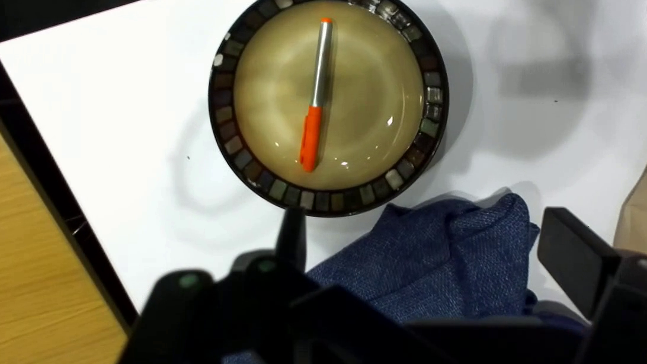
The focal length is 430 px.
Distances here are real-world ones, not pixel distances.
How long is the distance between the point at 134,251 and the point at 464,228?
13.89 inches

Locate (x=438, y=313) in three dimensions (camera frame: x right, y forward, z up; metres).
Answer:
(0.119, 0.447, -0.136)

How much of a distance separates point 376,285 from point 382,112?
17.8 cm

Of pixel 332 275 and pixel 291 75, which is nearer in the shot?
pixel 291 75

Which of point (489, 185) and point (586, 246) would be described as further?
point (489, 185)

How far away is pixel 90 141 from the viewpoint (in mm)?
433

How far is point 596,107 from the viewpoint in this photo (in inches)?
16.80

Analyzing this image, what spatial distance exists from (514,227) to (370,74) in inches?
8.26

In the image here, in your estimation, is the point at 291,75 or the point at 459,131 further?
the point at 459,131

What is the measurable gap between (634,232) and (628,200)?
1.41 inches

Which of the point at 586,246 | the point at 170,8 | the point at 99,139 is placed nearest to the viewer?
the point at 586,246

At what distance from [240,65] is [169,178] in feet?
0.495

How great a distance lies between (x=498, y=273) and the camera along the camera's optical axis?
43.6 cm

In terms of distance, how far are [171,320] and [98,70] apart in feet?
1.247

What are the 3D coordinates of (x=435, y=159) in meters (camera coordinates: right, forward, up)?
(0.117, 0.447, 0.024)

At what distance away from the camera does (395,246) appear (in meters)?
0.441

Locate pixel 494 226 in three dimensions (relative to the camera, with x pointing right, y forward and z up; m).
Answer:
(0.172, 0.431, -0.045)

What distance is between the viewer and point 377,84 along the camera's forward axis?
400 mm

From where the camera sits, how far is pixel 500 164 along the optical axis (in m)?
0.450

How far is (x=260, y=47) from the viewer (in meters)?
0.373

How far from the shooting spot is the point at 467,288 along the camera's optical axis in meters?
0.443

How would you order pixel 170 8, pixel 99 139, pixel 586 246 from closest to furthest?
pixel 586 246 < pixel 170 8 < pixel 99 139

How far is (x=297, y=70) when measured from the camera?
0.396 metres
